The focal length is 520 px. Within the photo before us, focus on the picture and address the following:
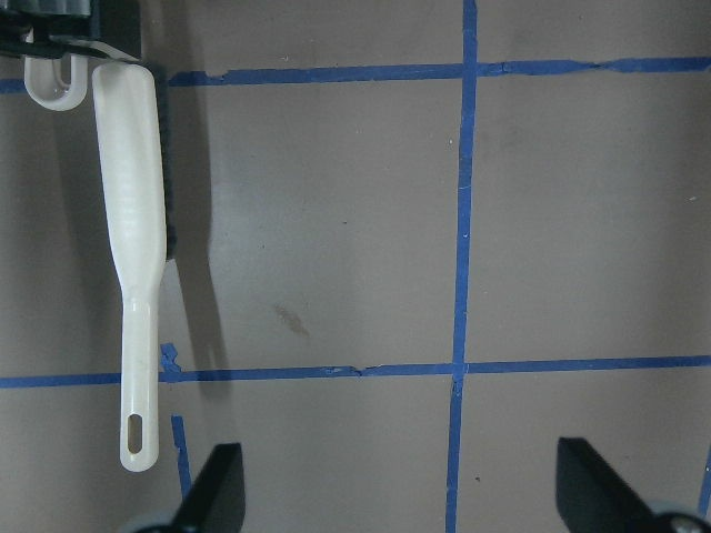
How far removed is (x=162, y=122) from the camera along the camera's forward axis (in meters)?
0.381

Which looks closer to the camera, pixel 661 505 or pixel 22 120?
pixel 22 120

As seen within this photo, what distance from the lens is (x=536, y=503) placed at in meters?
0.483

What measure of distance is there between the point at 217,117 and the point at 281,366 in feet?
0.683

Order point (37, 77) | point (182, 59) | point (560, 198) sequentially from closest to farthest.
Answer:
point (37, 77) < point (182, 59) < point (560, 198)

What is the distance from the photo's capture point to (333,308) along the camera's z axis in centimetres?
42.5

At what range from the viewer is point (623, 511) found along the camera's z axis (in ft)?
0.360

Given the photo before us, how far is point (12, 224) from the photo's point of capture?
0.402 metres

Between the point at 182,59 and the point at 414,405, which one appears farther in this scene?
the point at 414,405

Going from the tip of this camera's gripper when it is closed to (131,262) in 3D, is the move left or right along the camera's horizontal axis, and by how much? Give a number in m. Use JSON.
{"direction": "left", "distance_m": 0.165}

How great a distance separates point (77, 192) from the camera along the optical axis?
0.396 m

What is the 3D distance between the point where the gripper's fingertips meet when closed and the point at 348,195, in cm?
26.3

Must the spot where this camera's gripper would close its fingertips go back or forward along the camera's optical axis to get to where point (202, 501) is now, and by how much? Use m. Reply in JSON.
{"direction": "back", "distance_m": 0.046}

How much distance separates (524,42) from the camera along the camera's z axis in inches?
14.44

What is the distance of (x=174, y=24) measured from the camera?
1.187ft

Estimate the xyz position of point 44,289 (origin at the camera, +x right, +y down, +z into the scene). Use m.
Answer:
(-0.254, 0.018, 0.418)

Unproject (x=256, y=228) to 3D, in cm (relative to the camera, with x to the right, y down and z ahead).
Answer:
(-8.0, -3.0, 40.5)

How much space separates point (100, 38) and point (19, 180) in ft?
0.603

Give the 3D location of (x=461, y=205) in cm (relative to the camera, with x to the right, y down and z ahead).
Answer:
(8.0, -4.7, 40.1)

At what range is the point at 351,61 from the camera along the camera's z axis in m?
0.370

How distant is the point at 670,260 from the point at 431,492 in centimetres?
28.9

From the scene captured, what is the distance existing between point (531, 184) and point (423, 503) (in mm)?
305

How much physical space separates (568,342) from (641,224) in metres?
0.111

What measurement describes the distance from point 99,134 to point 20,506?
14.73 inches

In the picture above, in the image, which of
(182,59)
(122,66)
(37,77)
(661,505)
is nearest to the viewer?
(37,77)

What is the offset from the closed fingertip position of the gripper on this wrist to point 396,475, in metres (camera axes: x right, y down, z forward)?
(0.023, 0.134, 0.313)
